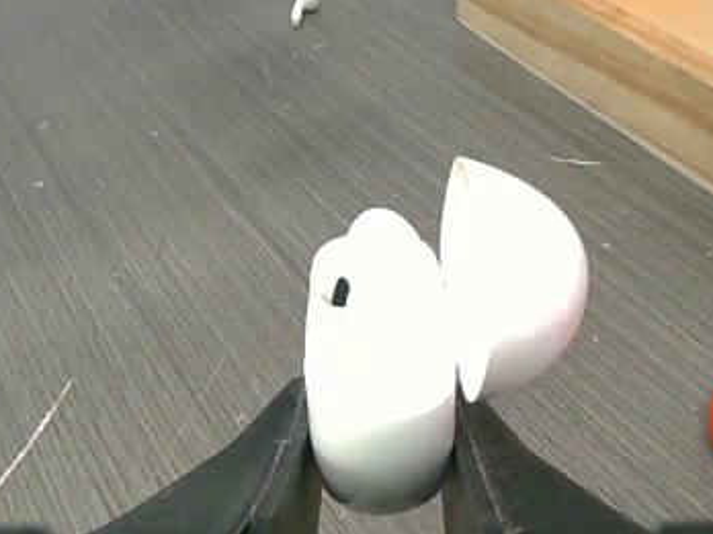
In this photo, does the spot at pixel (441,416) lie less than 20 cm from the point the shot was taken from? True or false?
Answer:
true
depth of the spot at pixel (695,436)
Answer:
roughly 26.6 cm
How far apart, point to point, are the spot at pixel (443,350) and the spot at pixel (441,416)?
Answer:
roughly 0.9 cm
